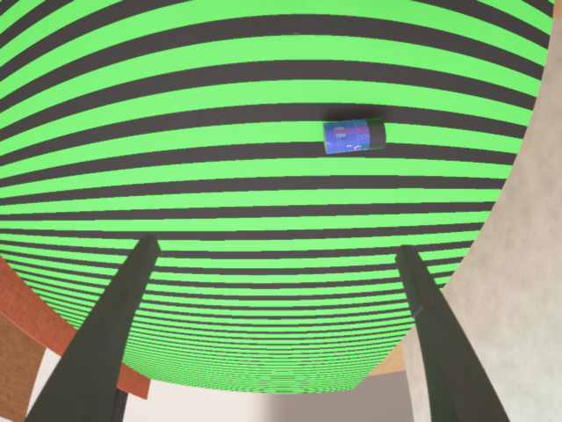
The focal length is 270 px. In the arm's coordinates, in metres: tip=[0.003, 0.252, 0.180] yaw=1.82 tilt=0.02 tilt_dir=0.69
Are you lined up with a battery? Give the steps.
Battery: at (354, 135)
Spot straight below the gripper: (281, 116)
Error right in the picture: about 0.057 m
Error up in the picture: about -0.002 m
Picture right, in the arm's axes = (cos(yaw), sin(yaw)) = (cos(1.82), sin(1.82)) = (-0.247, 0.969)
Picture up, in the arm's axes = (-sin(yaw), cos(yaw)) = (-0.969, -0.247)
Move = error right * picture right + error up * picture up = 0.057 * (-0.247, 0.969) + (-0.002) * (-0.969, -0.247) = (-0.012, 0.056) m
New position = tip + move = (0.003, 0.252) + (-0.012, 0.056) = (-0.009, 0.308) m
Length of the move = sqrt((-0.012)^2 + 0.056^2) = 0.057 m
Lined up (within 0.02 m)? 0.057 >= 0.02, so no
